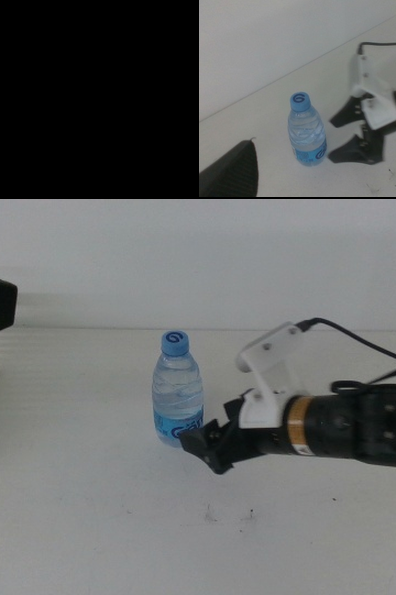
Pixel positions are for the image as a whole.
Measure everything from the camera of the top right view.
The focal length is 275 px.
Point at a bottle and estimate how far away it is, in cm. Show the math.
Pixel: (306, 132)
Edge pixels: (287, 132), (323, 125)
Apparent size = √((323 - 287)² + (132 - 125)²) = 37 px
Physical size ≈ 6.4 cm
Distance = focal length × physical size / apparent size = 275 × 6.4 / 37 = 47.6 cm
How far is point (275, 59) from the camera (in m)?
0.678
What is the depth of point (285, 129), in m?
0.605
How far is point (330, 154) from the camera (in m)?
0.446
